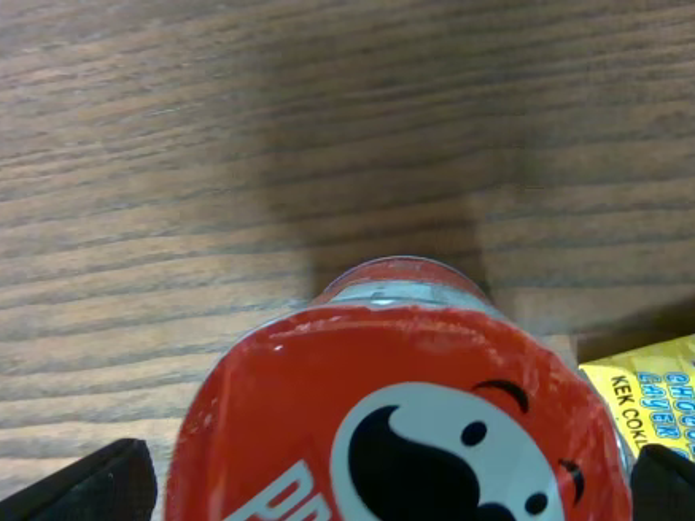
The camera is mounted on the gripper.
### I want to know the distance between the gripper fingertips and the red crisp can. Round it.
3 centimeters

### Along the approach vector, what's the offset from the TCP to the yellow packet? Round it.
5 centimeters

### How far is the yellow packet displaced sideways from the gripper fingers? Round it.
Right: 8 centimeters

